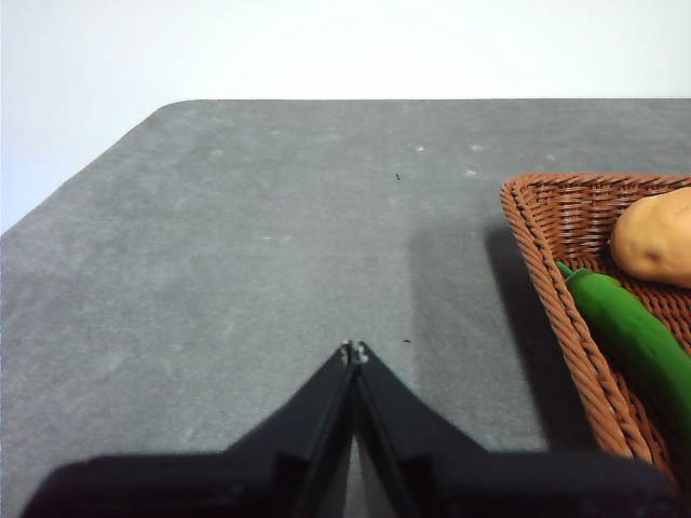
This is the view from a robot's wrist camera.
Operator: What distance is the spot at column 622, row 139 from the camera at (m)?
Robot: 0.582 metres
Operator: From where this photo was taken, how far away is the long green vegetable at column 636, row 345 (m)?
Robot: 0.253 metres
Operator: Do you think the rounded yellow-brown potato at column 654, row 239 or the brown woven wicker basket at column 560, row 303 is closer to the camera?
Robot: The brown woven wicker basket
